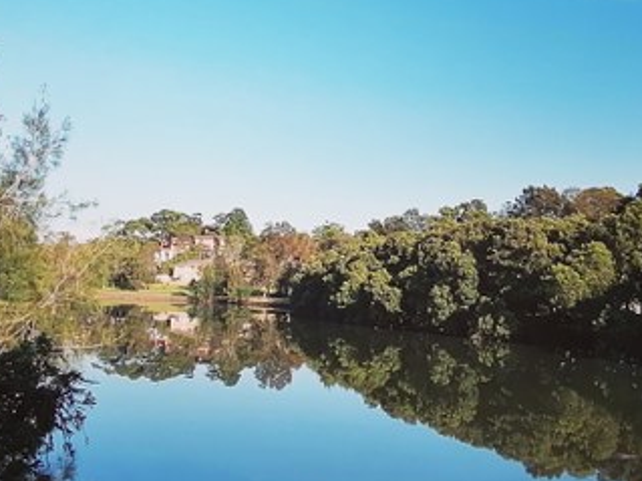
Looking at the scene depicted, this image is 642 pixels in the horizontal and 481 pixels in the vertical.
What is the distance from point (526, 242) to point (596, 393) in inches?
667

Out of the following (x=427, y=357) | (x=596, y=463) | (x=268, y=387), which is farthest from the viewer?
(x=427, y=357)

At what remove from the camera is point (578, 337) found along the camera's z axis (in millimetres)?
44274

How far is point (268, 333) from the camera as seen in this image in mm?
53979

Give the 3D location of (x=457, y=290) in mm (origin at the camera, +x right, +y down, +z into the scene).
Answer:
(7744, 2780, 50275)

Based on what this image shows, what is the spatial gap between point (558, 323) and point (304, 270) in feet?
84.8

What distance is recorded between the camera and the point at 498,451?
21.6 metres

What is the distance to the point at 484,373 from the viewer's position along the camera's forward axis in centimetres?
3595

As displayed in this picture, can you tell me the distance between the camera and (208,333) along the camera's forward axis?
53.0 metres

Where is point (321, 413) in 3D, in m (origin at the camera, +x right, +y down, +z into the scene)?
(0.01, 5.18, 27.12)

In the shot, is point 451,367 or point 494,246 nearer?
point 451,367

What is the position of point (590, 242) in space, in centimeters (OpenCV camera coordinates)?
(1298, 5, 4260)

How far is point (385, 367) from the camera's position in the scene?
38.3 meters

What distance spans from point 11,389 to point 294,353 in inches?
1371

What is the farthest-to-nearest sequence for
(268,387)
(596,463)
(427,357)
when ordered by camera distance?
(427,357) → (268,387) → (596,463)

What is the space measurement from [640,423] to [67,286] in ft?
52.0

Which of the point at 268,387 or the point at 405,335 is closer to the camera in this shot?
the point at 268,387

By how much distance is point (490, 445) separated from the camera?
22292mm

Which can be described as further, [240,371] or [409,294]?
[409,294]

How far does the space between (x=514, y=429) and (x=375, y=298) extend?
106ft

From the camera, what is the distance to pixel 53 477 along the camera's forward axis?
1717 centimetres

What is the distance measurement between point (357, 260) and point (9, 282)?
39429mm

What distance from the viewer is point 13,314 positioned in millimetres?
21455
